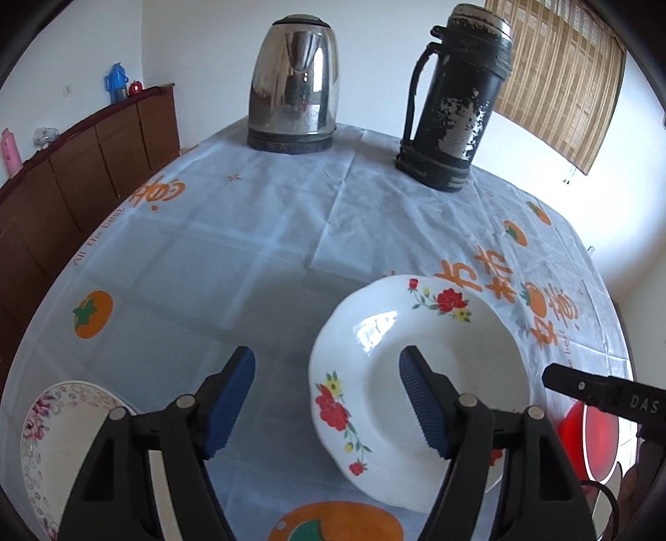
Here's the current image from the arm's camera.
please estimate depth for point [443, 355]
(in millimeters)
The camera is 191 mm from point [443, 355].
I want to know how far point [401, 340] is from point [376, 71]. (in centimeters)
Estimated: 162.9 cm.
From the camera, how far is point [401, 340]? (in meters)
It's about 0.193 m away.
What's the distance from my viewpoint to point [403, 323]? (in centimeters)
Approximately 19.4 cm.
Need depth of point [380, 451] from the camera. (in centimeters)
13.4 cm.
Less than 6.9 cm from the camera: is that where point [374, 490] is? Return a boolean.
false
